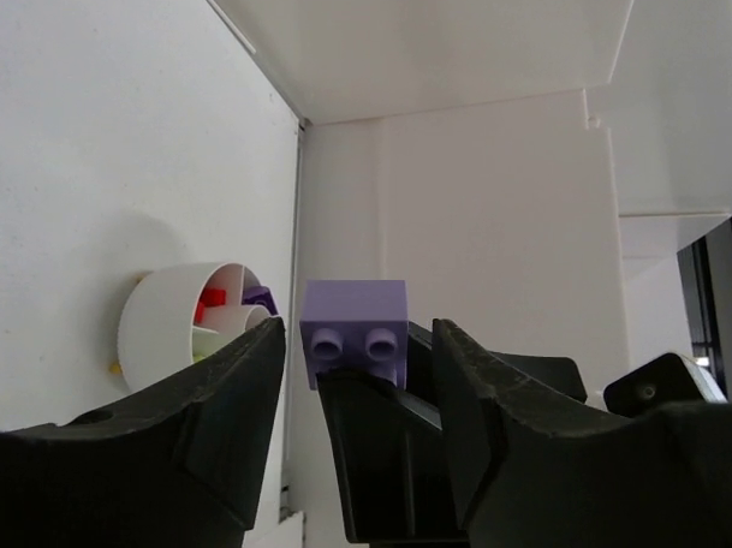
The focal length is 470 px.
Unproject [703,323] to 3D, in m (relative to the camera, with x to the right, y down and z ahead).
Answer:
(2.318, 0.342, 3.151)

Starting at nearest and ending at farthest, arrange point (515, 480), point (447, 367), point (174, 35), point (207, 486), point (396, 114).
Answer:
1. point (515, 480)
2. point (207, 486)
3. point (447, 367)
4. point (174, 35)
5. point (396, 114)

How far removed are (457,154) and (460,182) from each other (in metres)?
0.056

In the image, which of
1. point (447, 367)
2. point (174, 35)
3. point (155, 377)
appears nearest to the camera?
point (447, 367)

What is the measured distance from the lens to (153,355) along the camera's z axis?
1.366 feet

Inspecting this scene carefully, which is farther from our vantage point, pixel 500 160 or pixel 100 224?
pixel 500 160

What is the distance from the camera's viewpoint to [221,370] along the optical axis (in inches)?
3.93

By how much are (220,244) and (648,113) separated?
2.905 feet

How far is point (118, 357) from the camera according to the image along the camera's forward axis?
43.2cm

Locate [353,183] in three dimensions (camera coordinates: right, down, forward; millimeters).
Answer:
(-23, -175, 909)

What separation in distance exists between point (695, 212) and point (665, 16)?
0.901 meters

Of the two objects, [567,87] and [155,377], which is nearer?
[155,377]

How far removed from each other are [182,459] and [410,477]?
0.103 metres

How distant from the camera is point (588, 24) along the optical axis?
26.45 inches

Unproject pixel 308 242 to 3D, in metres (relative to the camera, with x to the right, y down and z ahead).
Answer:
(-0.110, -0.061, 0.904)

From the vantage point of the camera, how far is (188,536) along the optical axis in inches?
3.10

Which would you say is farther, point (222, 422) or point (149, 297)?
point (149, 297)

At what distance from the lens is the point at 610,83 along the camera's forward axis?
867 millimetres

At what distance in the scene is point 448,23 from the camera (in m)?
0.681

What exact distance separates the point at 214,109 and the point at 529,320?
56.9 cm

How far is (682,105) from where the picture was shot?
36.01 inches

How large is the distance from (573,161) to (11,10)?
0.769 m

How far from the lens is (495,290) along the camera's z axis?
0.792 m
